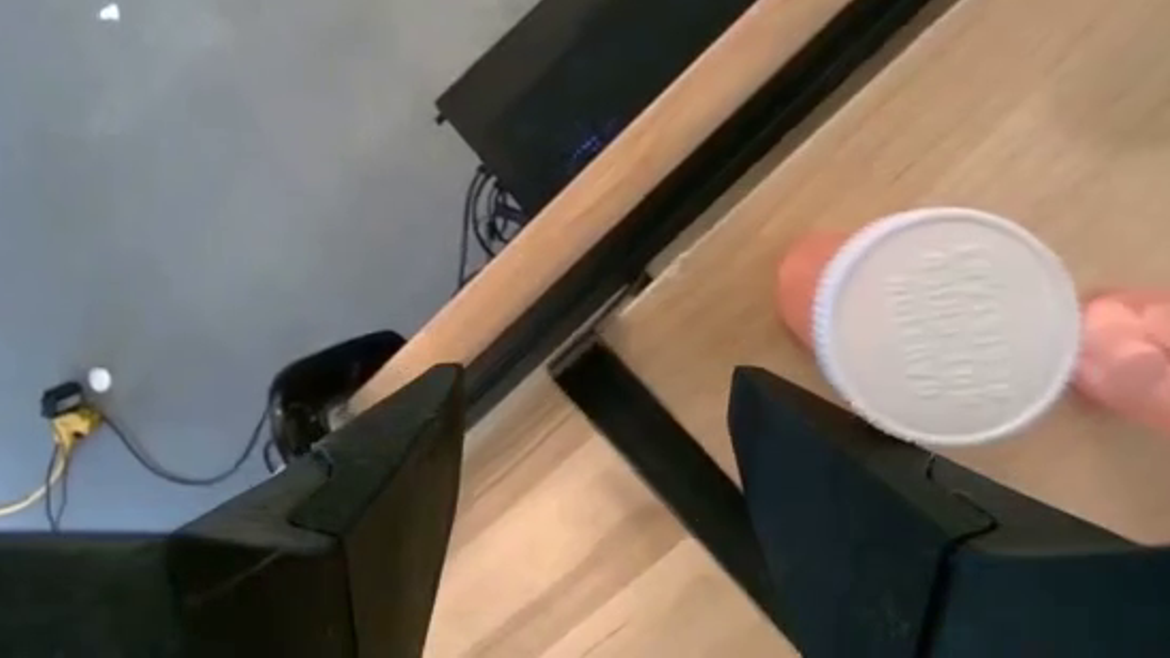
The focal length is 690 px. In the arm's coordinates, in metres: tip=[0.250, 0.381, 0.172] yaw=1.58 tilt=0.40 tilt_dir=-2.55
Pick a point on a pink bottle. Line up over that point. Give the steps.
Pink bottle: at (938, 325)
Where the gripper would land: (633, 370)
Offset right in the image ≈ 0.040 m
Offset up in the image ≈ 0.015 m
Image right, in the arm's axes = (cos(yaw), sin(yaw)) = (cos(1.58), sin(1.58)) = (-0.009, 1.000)
Image up, in the arm's axes = (-sin(yaw), cos(yaw)) = (-1.000, -0.009)
Move = offset right × image right + offset up × image up = 0.040 × (-0.009, 1.000) + 0.015 × (-1.000, -0.009) = (-0.015, 0.040) m
Goal = tip + move = (0.250, 0.381) + (-0.015, 0.040) = (0.235, 0.421) m
Distance to move = √((-0.015)² + 0.040²) = 0.043 m
Lined up already (within 0.02 m)? 0.043 ≥ 0.02, so no
